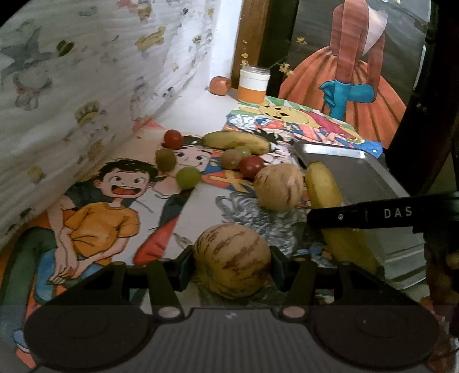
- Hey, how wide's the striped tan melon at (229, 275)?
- 46 mm
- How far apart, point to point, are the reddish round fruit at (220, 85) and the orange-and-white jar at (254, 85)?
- 105 mm
